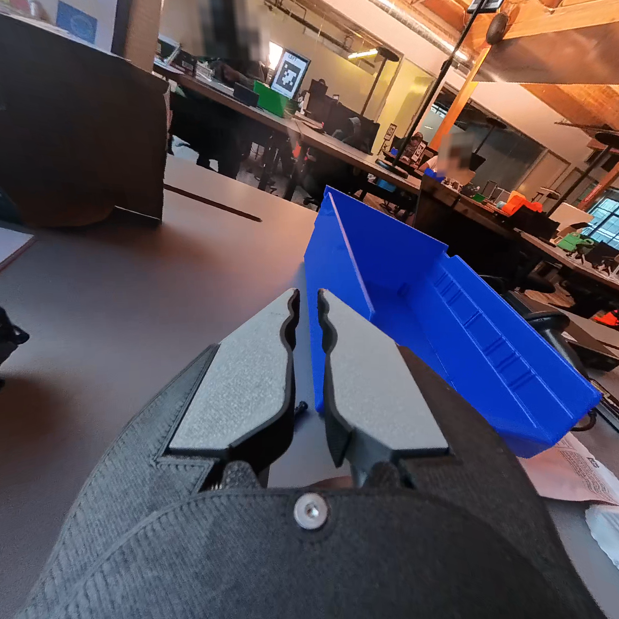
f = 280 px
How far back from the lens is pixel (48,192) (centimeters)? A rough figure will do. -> About 25 cm.
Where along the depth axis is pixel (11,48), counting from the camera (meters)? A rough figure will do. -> About 0.19 m.
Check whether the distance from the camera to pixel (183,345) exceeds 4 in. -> Yes.
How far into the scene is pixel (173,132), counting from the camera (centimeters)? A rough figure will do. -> About 189 cm.
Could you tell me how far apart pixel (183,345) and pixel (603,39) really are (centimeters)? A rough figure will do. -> About 585 cm.
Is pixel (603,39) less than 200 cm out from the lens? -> No.
